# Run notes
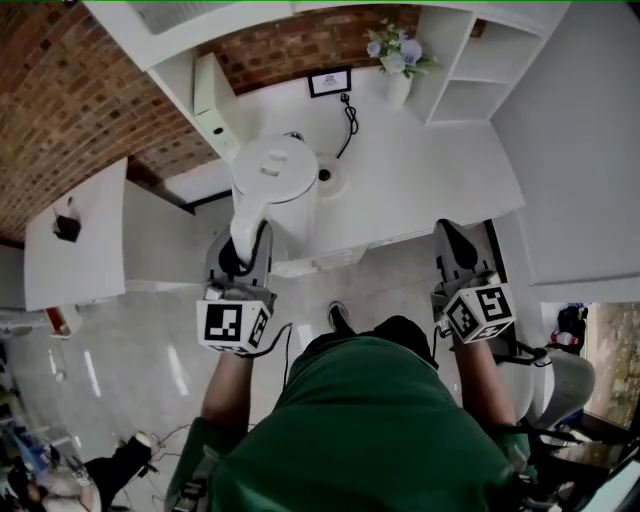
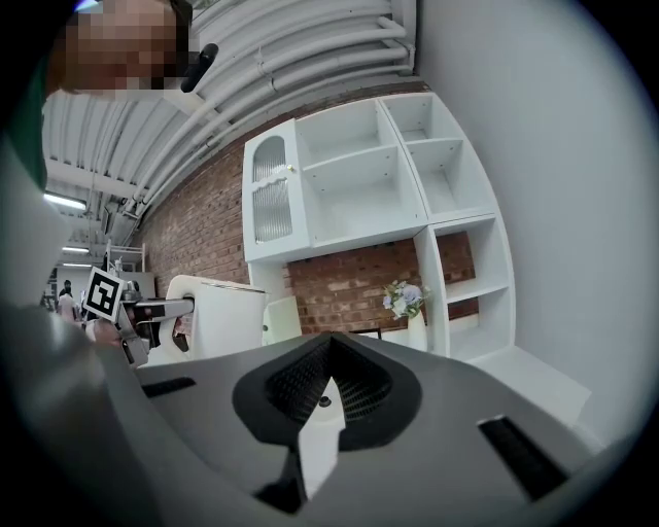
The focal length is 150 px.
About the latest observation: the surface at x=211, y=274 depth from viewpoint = 1119 millimeters
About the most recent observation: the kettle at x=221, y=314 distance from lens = 237 millimeters
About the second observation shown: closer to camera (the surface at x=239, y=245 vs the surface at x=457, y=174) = the surface at x=457, y=174
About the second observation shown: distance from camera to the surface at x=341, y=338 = 96 millimeters
